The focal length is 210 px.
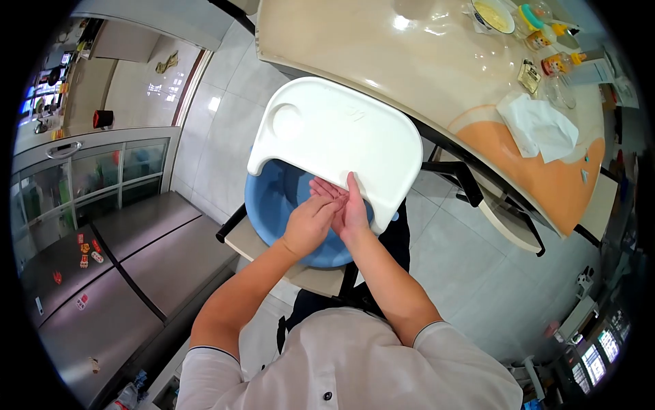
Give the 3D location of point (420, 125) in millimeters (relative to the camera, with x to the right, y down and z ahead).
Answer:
(233, -201, 492)

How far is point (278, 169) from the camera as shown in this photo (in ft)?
1.93

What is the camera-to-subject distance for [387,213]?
448 mm

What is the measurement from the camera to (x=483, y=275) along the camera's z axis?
3.884ft

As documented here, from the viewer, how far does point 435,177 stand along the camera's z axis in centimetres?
109.8

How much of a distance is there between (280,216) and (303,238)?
0.23m

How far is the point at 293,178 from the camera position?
2.032ft

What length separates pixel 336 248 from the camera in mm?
525

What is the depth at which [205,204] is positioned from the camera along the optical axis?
4.399ft

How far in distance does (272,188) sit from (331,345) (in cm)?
45.7

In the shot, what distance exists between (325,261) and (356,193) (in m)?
0.21

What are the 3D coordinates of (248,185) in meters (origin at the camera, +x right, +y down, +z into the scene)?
(-0.211, -0.041, 0.500)

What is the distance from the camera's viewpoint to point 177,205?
1.38 metres

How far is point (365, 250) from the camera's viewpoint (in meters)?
0.40

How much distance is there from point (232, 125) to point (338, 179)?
3.415 feet

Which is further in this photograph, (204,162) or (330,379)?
(204,162)

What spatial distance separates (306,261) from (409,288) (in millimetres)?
286

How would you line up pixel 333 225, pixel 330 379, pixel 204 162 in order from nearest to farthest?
pixel 330 379 → pixel 333 225 → pixel 204 162

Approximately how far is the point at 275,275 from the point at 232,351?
17.4cm

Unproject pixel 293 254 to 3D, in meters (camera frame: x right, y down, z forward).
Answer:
(-0.072, 0.100, 0.389)

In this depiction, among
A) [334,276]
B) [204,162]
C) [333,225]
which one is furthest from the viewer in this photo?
[204,162]

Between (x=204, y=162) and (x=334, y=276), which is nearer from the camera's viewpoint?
(x=334, y=276)
